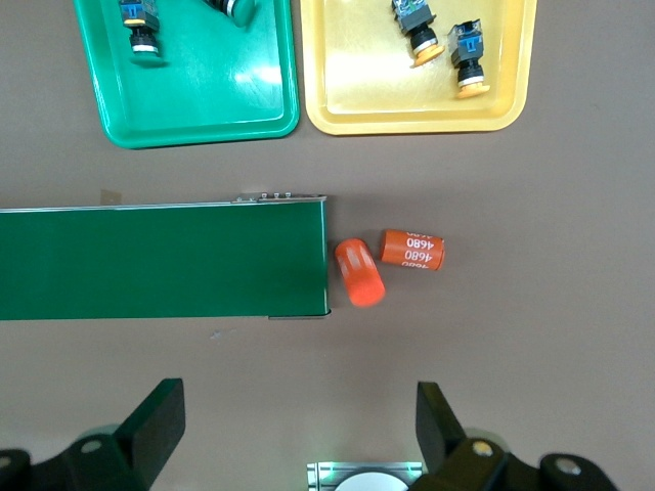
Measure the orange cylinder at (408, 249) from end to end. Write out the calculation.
True size ≈ 8.3 cm
Edge pixels: (381, 245), (443, 255)
Size in the image = √((443 - 381)² + (255 - 245)²) = 63 px
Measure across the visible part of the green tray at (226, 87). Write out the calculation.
True size ≈ 25.0 cm
Edge pixels: (92, 75), (294, 59)
Size in the image = √((294 - 92)² + (75 - 59)²) = 203 px
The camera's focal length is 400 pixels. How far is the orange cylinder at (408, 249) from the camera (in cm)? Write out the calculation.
Distance from the camera = focal length × true size / size in the image = 400 × 8.3 / 63 = 52.7 cm
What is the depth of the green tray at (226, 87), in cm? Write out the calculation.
Distance from the camera = focal length × true size / size in the image = 400 × 25.0 / 203 = 49.3 cm
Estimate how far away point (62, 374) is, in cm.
64.4
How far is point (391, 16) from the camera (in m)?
0.473
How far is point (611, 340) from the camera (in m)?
0.588
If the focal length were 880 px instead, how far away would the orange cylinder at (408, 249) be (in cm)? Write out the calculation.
Distance from the camera = focal length × true size / size in the image = 880 × 8.3 / 63 = 115.9 cm
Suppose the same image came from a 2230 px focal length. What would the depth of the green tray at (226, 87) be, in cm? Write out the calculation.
Distance from the camera = focal length × true size / size in the image = 2230 × 25.0 / 203 = 274.6 cm
